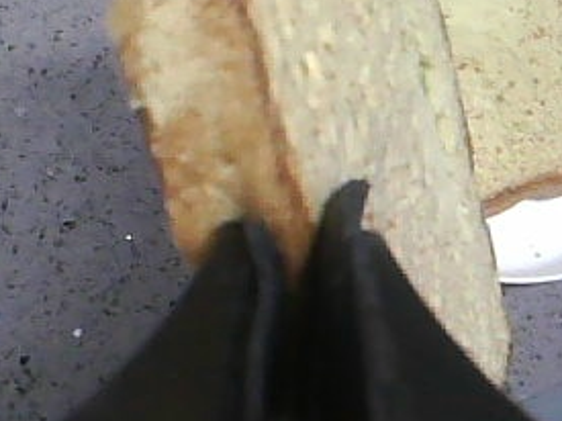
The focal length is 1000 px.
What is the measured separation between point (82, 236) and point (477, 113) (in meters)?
0.135

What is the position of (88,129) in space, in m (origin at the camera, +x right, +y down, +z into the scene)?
(-0.061, -0.026, 0.321)

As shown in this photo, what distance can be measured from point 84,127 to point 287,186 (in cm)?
21.3

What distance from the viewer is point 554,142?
1.136 ft

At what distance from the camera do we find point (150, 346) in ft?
0.308

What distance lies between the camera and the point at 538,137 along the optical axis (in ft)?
1.126

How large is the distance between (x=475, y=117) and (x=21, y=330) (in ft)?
0.518

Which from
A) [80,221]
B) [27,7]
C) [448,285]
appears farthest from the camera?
[27,7]

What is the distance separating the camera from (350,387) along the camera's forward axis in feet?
0.312

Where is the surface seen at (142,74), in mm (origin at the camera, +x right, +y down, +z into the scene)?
(-17, -16, 121)

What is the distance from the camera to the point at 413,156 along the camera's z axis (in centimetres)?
16.0

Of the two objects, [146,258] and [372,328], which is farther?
[146,258]

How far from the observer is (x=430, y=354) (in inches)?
3.69

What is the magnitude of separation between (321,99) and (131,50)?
0.025m

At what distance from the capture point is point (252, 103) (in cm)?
11.7

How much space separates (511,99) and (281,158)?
0.242 m

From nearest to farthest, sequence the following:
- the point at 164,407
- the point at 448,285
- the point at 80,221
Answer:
the point at 164,407 < the point at 448,285 < the point at 80,221

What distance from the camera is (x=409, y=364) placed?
0.296 feet

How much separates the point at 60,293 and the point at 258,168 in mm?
193

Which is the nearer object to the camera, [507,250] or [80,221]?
[80,221]

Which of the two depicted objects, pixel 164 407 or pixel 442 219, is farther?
pixel 442 219

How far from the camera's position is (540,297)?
1.143ft

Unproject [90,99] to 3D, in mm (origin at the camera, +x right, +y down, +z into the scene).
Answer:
(-62, -36, 325)
